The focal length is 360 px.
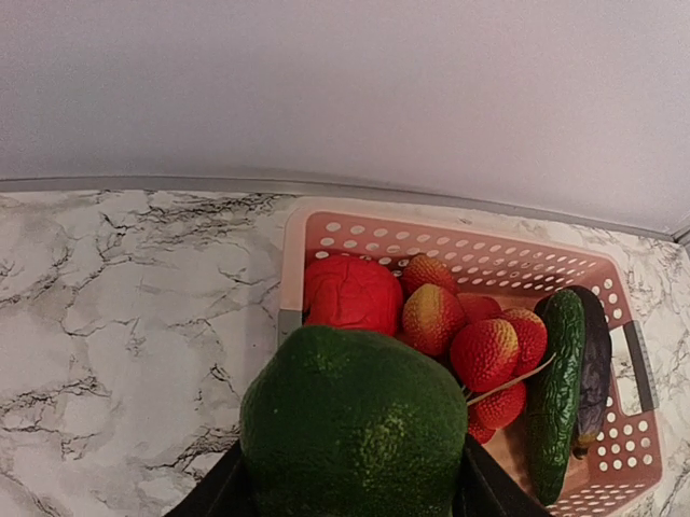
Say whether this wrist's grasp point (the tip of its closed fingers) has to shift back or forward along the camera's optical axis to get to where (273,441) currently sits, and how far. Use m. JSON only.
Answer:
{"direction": "back", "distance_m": 0.023}

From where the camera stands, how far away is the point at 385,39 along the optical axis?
8.32 inches

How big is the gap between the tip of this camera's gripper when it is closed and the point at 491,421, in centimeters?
13.5

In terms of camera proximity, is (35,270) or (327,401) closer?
(327,401)

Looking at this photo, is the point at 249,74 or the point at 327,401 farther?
the point at 249,74

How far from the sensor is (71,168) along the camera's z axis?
25.4 cm

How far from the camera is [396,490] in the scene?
66mm

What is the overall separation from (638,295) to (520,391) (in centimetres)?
36.9

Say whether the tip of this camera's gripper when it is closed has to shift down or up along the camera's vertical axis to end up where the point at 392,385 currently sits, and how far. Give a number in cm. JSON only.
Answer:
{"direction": "up", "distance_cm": 2.8}

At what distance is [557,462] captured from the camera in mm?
211

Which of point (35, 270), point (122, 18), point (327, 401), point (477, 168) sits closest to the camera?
point (327, 401)

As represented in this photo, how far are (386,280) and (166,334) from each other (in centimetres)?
15.1

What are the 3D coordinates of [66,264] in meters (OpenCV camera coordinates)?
(-0.218, -0.001, 0.219)

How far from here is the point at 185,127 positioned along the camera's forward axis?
250mm

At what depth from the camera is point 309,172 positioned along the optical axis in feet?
1.048

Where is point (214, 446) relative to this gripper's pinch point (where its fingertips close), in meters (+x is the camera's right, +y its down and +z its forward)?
(-0.087, 0.060, 0.105)

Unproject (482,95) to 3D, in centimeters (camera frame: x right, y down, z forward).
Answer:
(10.6, -13.8, 26.0)

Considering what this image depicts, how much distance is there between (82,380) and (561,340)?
324mm

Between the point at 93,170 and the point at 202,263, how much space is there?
0.149m

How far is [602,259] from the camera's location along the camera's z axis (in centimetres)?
27.3

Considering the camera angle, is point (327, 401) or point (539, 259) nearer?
point (327, 401)

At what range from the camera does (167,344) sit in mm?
219

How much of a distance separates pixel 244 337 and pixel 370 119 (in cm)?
19.1

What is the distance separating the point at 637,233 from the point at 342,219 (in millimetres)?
561

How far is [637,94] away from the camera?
0.829 ft

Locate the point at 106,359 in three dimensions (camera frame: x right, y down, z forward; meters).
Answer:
(-0.165, 0.063, 0.201)

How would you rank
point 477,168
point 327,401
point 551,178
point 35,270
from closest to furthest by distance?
point 327,401 < point 35,270 < point 477,168 < point 551,178
